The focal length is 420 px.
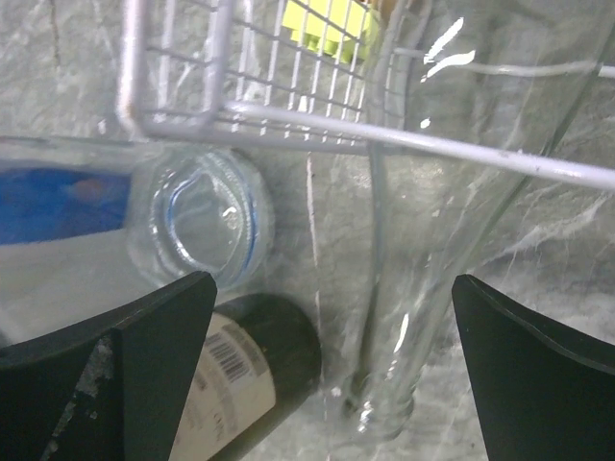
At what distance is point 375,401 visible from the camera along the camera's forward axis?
234mm

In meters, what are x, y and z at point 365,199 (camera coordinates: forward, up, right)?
(0.224, 0.017, 0.032)

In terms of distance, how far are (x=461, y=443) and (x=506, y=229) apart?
0.115 meters

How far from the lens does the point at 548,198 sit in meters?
0.178

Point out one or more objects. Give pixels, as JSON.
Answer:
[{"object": "clear glass bottle", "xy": [411, 239]}]

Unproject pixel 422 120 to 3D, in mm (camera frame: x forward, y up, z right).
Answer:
(203, 55, 57)

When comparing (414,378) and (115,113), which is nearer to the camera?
(414,378)

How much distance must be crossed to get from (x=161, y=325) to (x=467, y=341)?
0.091m

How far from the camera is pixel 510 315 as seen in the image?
0.311ft

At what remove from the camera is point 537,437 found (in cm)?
7.9

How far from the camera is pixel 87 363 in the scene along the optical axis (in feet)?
0.277

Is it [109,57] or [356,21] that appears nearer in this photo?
[356,21]

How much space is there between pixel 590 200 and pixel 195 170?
22.9cm

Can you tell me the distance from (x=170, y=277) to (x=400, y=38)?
217mm

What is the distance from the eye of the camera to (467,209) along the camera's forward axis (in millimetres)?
197

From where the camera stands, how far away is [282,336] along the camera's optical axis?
0.734 ft

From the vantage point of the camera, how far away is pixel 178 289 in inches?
5.01

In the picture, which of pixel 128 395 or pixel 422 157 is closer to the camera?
pixel 128 395
